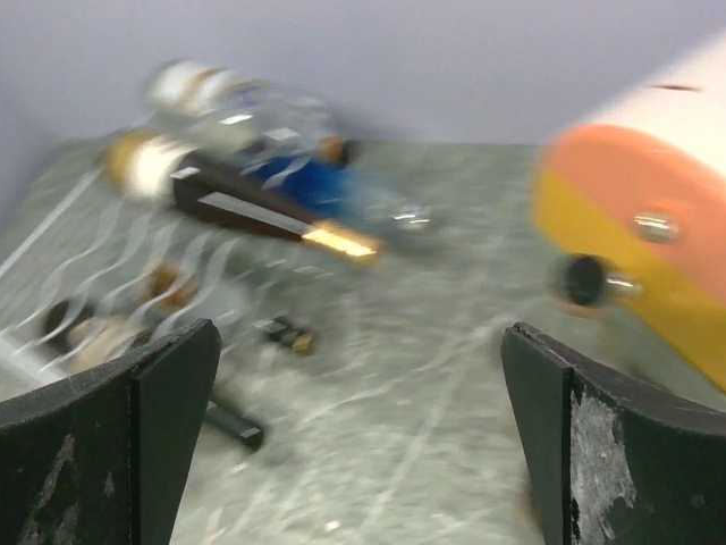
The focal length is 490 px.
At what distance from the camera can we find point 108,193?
2.484 ft

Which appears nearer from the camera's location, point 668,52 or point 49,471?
point 49,471

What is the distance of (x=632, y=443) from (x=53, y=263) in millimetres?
794

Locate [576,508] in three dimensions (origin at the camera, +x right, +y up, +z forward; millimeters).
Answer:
(41, -45, 92)

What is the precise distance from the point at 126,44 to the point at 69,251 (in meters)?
0.30

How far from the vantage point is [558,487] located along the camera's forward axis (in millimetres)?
102

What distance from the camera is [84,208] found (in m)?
0.75

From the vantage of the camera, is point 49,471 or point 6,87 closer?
point 49,471

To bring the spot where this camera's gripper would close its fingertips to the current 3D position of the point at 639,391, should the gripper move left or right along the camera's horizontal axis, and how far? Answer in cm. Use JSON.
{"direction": "right", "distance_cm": 5.1}

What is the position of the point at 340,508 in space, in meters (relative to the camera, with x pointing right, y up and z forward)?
(-0.020, -0.220, 0.461)

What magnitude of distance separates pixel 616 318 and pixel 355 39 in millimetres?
414

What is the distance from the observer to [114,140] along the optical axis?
525 mm

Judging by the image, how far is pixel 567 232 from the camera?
41.3 cm

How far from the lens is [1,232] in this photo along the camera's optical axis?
30.24 inches

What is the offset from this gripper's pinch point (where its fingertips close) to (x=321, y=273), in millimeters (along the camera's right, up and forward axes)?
(-49, 17, 450)

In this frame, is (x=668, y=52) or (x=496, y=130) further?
(x=496, y=130)

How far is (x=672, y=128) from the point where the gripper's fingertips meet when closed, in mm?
259

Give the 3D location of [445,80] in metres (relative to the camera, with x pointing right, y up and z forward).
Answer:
(0.099, 0.231, 0.585)

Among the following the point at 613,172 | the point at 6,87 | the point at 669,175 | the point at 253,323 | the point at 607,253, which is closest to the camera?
the point at 669,175

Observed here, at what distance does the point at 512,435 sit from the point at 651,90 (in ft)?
1.03

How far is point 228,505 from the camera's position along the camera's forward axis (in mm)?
484

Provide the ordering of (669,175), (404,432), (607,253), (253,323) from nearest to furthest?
(669,175) → (607,253) → (404,432) → (253,323)

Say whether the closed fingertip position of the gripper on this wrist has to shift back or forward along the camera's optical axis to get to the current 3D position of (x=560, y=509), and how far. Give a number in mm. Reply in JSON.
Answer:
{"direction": "back", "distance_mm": 48}

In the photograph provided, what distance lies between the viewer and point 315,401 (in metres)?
0.52

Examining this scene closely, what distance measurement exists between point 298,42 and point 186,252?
30.2 cm

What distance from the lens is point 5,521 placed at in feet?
0.22

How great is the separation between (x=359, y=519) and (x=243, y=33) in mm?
559
